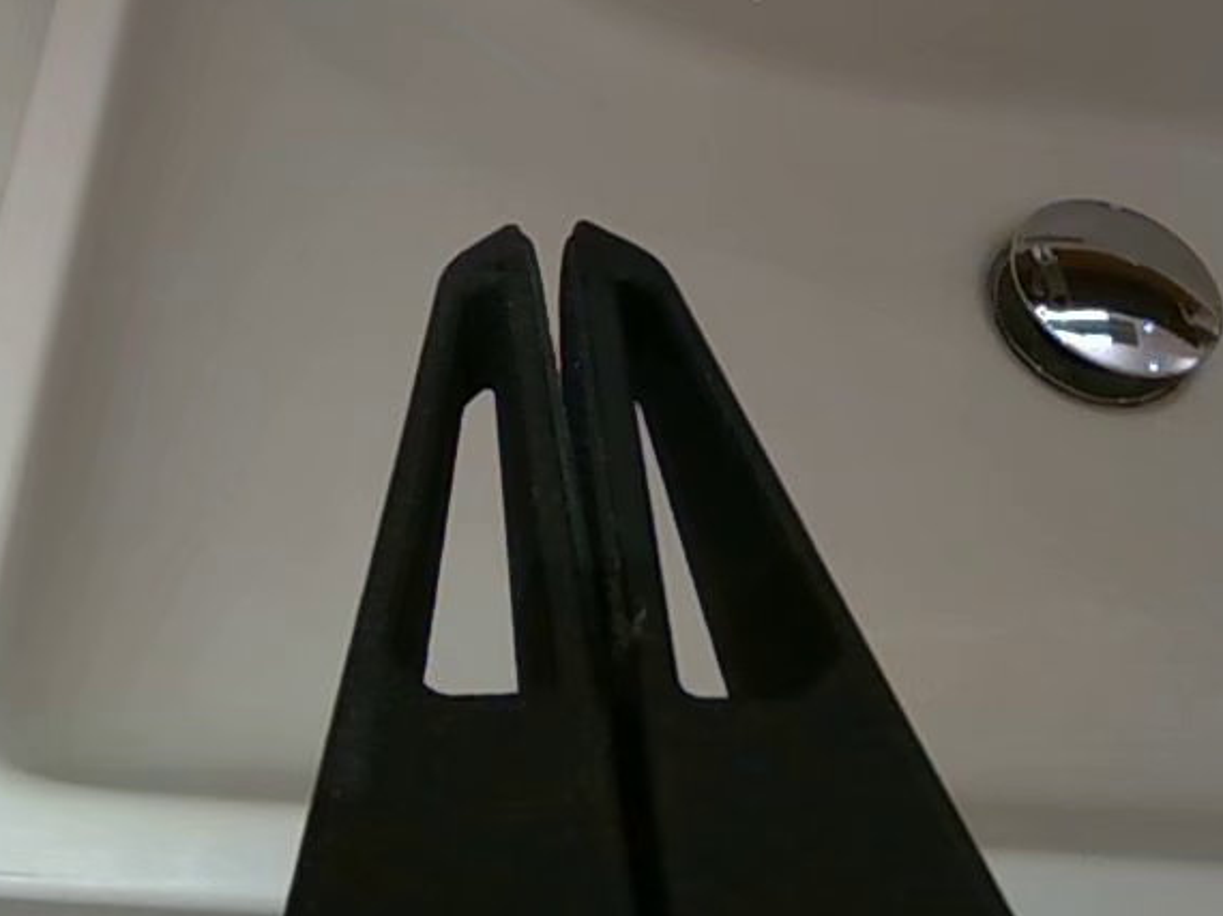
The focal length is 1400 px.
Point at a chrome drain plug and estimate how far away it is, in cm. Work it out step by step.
Position in the image: (1103, 299)
Edge pixels: (1014, 235), (1194, 370)
Apparent span = sqrt((1194 - 1014)^2 + (370 - 235)^2) = 225 px
Physical span: about 6.6 cm
Distance = focal length * physical span / apparent span = 1400 * 6.6 / 225 = 41.1 cm
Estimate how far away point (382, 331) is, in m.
0.37
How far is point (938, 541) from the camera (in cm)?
39.4
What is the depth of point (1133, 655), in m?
0.38
